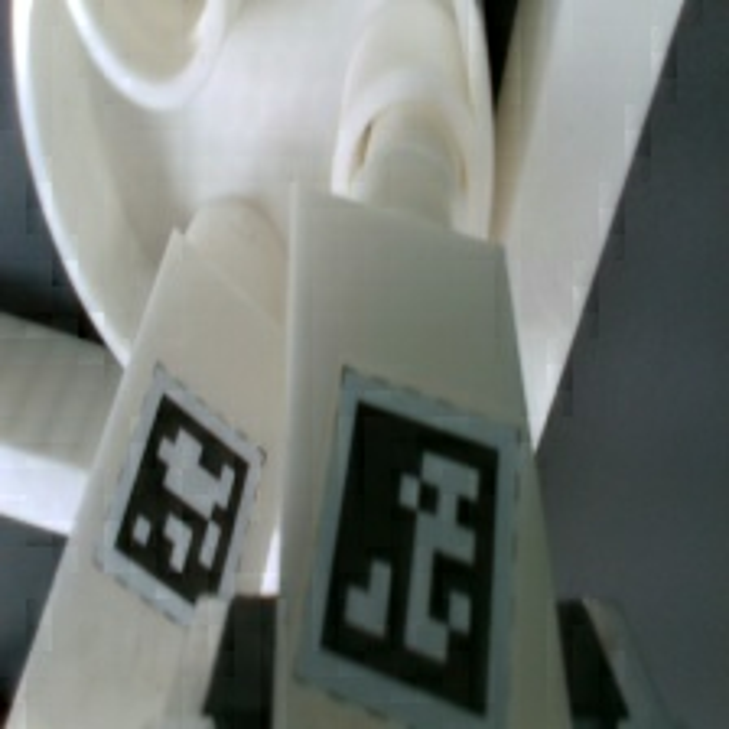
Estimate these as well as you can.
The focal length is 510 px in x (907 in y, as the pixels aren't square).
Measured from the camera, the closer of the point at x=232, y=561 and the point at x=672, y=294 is the point at x=232, y=561.
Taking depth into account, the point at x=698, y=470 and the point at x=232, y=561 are 16 cm apart.
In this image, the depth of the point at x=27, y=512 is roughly 16 cm.
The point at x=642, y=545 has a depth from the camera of 19 cm.
